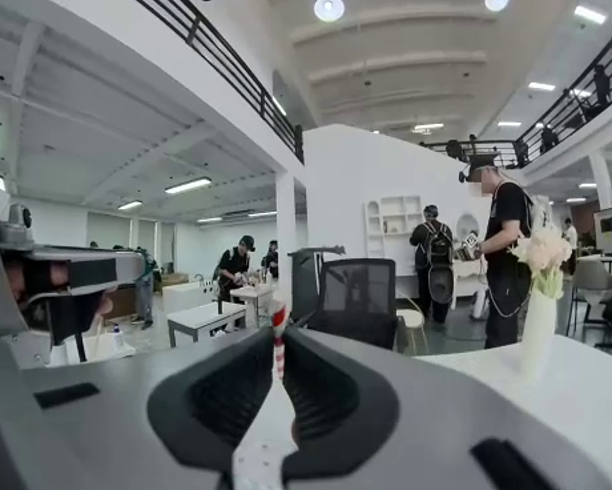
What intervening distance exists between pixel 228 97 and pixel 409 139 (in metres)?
8.580

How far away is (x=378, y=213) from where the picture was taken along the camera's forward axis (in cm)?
362.4

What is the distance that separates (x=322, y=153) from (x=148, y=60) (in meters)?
3.625

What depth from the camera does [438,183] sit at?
11.072ft

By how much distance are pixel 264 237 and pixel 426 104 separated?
26.296 feet

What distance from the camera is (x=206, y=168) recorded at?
10.954ft

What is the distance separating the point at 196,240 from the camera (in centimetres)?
739.3

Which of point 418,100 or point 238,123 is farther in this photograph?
point 418,100

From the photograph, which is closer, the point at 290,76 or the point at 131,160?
the point at 131,160

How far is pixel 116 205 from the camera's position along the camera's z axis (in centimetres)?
449.4

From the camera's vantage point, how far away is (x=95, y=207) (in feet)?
13.874

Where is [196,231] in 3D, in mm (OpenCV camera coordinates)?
(-4463, -528, 7425)

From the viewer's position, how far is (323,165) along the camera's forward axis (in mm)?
4055

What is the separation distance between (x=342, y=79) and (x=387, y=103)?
2.164m

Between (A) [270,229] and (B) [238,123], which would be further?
(A) [270,229]

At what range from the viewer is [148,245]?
608.0cm

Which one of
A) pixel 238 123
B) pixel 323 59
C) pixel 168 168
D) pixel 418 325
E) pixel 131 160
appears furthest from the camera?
pixel 323 59

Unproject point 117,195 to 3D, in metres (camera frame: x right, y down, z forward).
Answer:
(-4.926, -1.253, 3.839)

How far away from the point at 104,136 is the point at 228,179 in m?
2.553

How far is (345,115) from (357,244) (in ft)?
19.853

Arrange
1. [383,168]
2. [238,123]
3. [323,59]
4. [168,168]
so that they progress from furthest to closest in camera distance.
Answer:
[323,59], [383,168], [168,168], [238,123]

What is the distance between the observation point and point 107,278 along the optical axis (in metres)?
0.116

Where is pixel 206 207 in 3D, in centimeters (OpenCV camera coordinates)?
(-321.2, -121.7, 594.9)
